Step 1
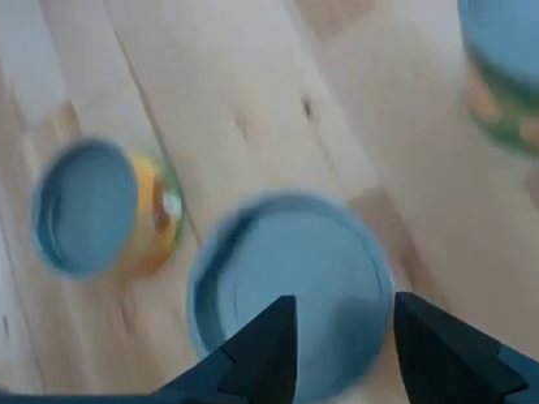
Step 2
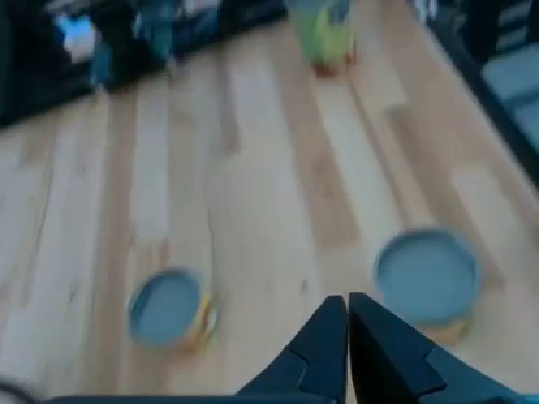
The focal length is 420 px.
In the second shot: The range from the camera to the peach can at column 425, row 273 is 10.5 in.
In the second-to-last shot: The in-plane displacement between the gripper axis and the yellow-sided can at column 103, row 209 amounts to 4.1 in to the left and 0.1 in up.
